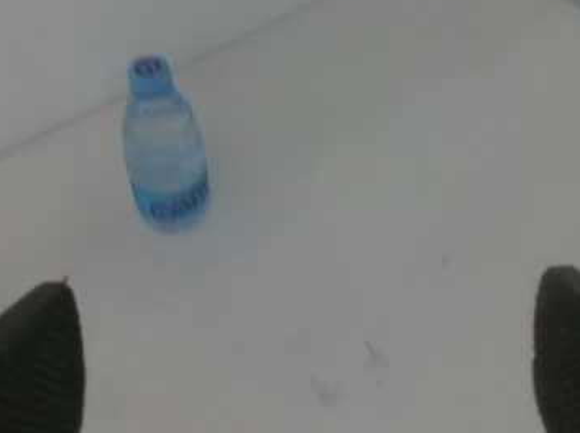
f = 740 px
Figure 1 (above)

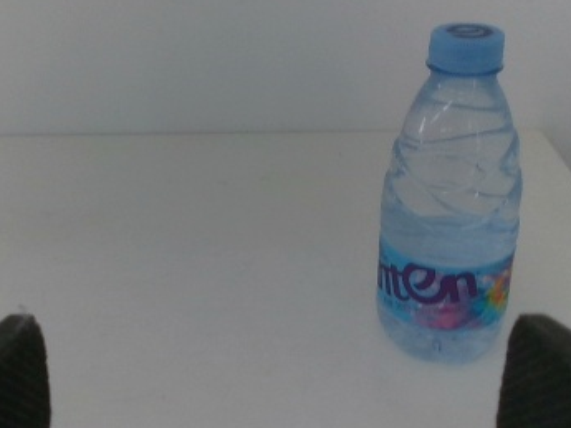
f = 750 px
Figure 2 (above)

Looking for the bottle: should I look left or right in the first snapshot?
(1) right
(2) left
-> 2
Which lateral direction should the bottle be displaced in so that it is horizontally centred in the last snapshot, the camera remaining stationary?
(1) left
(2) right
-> 1
